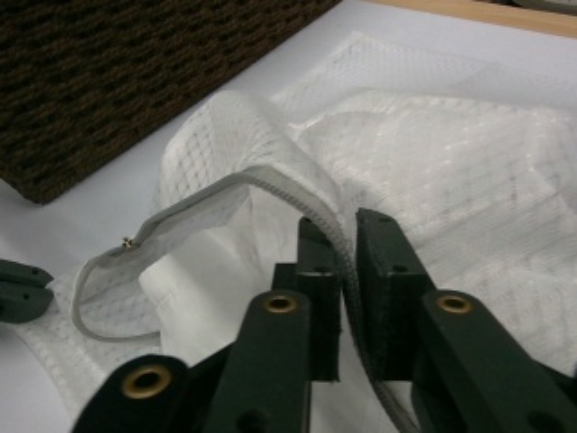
Query: I'd like to know which is nearer the camera: the point at 208,49 or the point at 127,186. Reply in plain English.
Result: Looks like the point at 127,186.
Query: I'd like to know which is nearer the camera: the point at 348,56 or the point at 146,125. Reply in plain English.
Result: Looks like the point at 146,125.
Query: I'd like to know which is nearer the camera: the point at 402,60 or the point at 17,152. Reply in plain English.
Result: Looks like the point at 17,152.
Query: i need the depth for the point at 347,44
Reply in plain English.
Result: 360 millimeters, roughly.
Query: Measure the straight-line distance from the point at 127,186 to the point at 348,56. Reply in plain English.
Result: I'd say 216 millimeters.
Query: The point at 146,125 and the point at 17,152: distance? Reply in plain English.
Result: Around 84 millimeters, point to point.
